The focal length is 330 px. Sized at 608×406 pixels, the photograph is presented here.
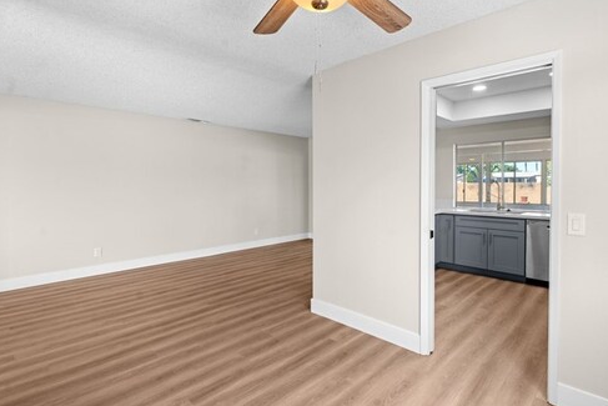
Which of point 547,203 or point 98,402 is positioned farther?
point 547,203

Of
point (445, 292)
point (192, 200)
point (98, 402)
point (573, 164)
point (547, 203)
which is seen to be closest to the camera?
point (573, 164)

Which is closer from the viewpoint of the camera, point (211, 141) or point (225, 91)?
point (225, 91)

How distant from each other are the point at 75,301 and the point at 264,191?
12.7 feet

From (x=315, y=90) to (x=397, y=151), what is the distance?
121 centimetres

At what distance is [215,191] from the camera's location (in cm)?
629

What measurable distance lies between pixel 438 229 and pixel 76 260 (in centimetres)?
526

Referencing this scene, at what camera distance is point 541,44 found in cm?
189

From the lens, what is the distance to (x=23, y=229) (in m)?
4.42

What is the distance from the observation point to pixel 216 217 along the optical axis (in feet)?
20.8

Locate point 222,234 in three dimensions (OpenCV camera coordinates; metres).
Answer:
(-1.52, 0.57, 6.47)

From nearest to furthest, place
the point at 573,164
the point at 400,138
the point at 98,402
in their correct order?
the point at 573,164, the point at 98,402, the point at 400,138

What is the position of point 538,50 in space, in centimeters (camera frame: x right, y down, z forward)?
(145, -94, 190)

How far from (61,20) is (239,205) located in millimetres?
4367

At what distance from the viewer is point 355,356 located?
258 cm

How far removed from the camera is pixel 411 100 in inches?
100

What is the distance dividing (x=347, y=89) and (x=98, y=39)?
7.42 ft

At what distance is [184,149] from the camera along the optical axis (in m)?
5.81

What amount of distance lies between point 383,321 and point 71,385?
2.27m

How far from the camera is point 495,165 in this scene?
17.2ft

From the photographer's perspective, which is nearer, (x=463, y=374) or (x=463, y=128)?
(x=463, y=374)

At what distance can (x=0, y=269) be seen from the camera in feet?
14.2

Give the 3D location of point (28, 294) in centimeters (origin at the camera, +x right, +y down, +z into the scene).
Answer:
(-326, 107, 422)
